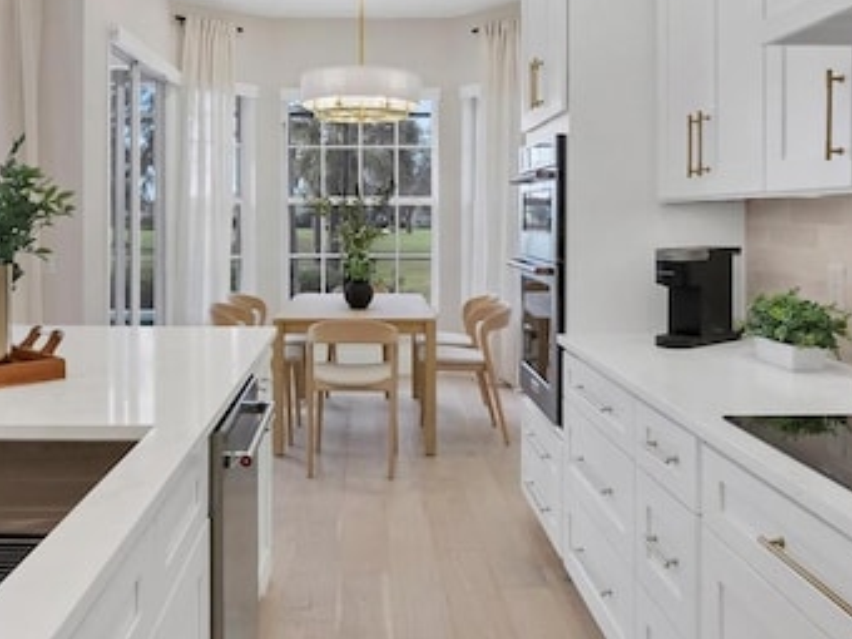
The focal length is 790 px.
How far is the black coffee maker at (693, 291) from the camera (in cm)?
257.2
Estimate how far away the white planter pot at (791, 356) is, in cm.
209.2
